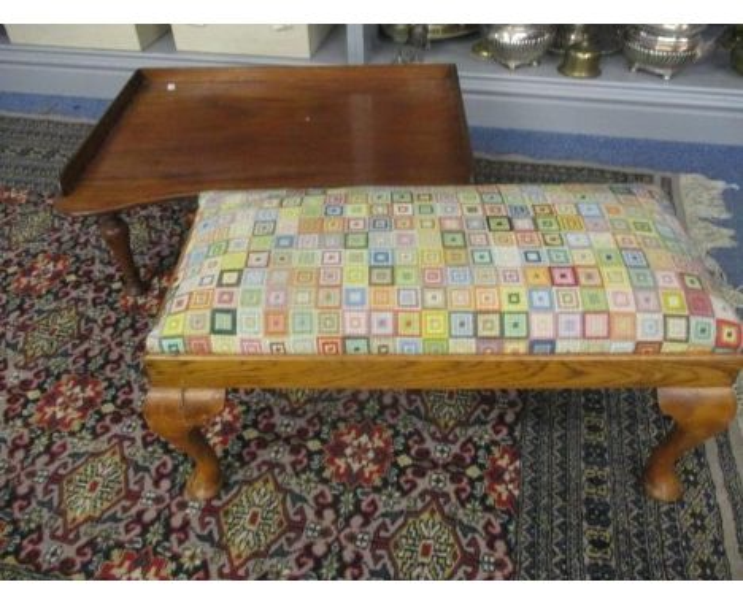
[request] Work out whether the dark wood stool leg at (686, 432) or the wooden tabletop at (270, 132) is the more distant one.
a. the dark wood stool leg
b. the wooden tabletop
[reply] b
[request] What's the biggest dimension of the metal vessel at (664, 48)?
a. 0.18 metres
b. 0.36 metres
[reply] a
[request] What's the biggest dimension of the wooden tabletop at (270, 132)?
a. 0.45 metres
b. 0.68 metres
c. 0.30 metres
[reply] b
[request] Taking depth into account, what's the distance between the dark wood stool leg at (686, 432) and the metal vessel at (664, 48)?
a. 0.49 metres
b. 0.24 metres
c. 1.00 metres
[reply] c
